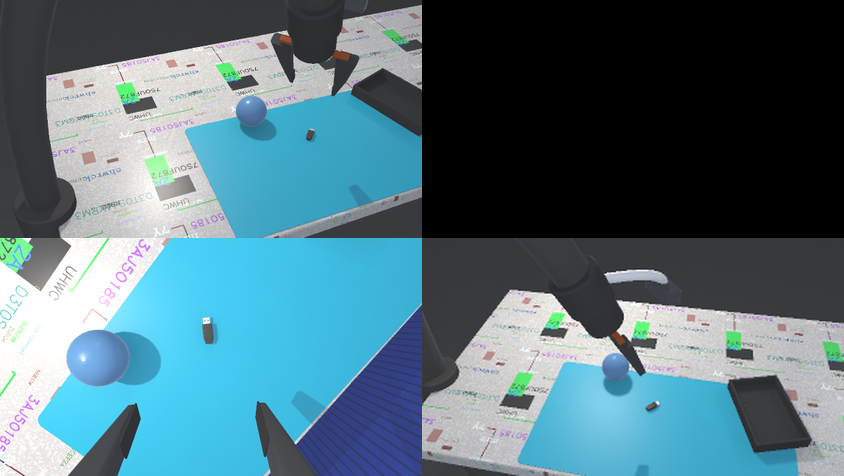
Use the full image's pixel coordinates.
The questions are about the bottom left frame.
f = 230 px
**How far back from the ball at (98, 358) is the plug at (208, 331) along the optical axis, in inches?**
1.8

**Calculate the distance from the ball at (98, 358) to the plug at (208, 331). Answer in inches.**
4.4

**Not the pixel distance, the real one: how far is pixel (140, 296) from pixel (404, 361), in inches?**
30.1

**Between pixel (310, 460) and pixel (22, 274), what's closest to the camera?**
pixel (22, 274)

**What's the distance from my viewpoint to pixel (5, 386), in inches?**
10.2

